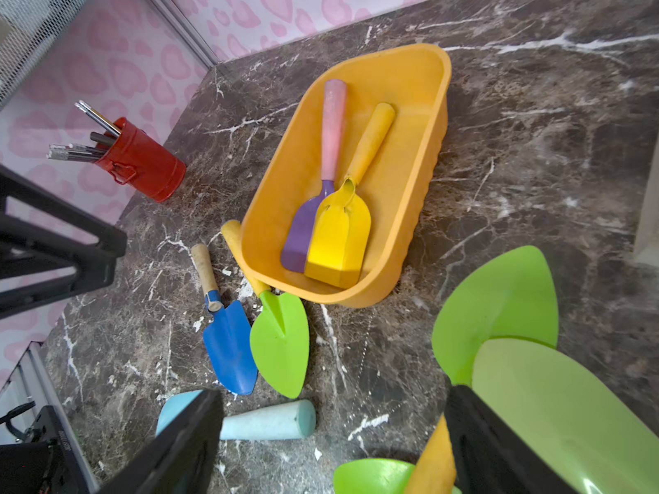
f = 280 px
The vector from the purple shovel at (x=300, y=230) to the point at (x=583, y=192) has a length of 0.25 m.
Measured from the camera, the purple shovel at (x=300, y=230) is 0.31 m away.
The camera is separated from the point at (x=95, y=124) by 0.60 m.
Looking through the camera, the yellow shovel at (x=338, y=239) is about 0.27 m away.
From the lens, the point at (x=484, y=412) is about 0.08 m away.
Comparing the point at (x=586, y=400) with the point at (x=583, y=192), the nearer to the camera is the point at (x=586, y=400).
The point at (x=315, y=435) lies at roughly 0.23 m from the camera.
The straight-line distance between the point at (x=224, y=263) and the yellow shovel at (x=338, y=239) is 0.19 m.
